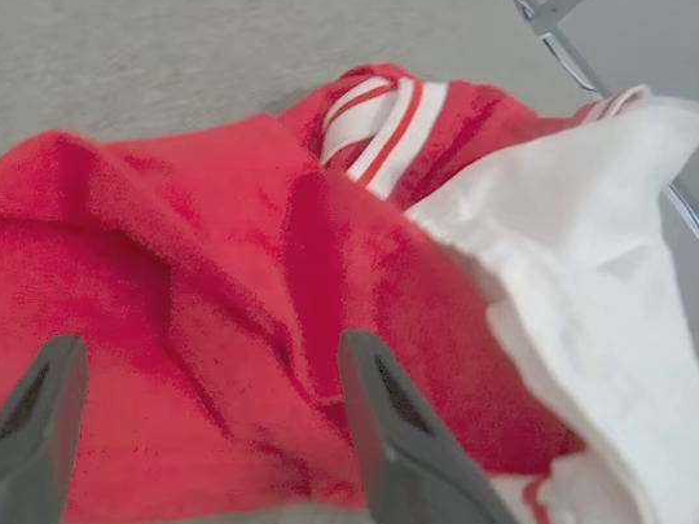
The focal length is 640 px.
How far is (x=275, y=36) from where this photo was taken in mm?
301

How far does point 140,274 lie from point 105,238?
1.5 centimetres

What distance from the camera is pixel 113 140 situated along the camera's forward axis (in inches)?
8.31

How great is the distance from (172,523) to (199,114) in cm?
15.2

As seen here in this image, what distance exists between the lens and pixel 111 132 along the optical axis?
0.699 ft

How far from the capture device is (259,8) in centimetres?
30.5

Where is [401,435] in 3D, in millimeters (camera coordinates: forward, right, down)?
(84, 6, 22)

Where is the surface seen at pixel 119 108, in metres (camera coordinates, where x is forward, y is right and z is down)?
(0.222, -0.083, -0.057)

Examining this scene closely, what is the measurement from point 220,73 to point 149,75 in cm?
3.6

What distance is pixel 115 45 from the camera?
23.7 cm

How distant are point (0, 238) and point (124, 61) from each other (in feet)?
0.346

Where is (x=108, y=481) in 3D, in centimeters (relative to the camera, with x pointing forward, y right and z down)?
(15.2, -6.0, 5.5)

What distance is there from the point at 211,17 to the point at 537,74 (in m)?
0.257

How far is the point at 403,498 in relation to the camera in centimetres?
8.1

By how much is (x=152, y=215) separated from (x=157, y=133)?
0.235 feet

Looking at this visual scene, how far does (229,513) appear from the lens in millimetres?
171

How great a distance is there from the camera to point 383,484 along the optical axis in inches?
3.30

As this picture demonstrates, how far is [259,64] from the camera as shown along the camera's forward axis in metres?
0.284
